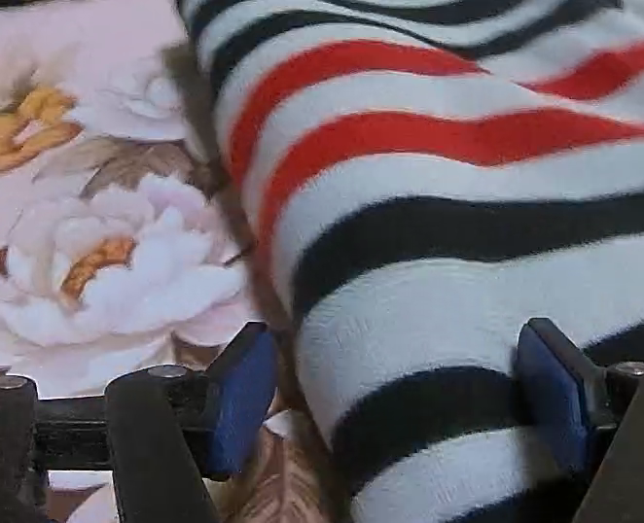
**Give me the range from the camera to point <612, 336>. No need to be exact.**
14 cm

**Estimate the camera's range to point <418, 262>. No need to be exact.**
15 cm

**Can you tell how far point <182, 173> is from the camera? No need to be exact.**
27 cm

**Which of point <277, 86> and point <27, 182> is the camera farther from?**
Point <27, 182>

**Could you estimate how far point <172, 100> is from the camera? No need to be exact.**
31 cm

